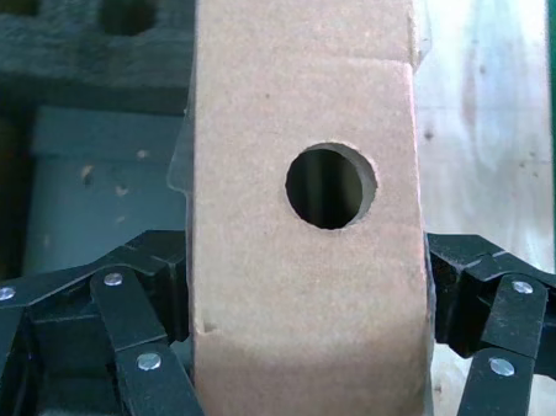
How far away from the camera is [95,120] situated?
0.432 meters

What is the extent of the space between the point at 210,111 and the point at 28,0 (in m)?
0.367

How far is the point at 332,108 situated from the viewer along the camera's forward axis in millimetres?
119

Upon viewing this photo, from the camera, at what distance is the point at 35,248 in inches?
17.50

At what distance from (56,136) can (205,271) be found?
365 millimetres

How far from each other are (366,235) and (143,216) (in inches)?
14.01

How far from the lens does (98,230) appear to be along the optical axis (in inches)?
17.57

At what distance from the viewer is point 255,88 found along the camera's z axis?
11.8 centimetres

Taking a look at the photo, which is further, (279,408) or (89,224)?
(89,224)

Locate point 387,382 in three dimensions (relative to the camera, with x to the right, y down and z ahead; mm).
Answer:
(23, 37, 114)

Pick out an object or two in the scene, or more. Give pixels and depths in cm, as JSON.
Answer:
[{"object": "cardboard box", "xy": [305, 296], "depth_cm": 11.4}]

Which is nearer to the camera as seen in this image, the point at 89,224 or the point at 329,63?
the point at 329,63

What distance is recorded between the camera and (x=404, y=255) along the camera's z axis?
11.7 centimetres

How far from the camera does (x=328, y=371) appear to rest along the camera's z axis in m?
0.113

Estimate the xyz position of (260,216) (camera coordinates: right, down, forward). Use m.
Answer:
(-0.004, 0.002, 0.114)

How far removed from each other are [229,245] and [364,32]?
57mm

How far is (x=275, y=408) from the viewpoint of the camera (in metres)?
0.111
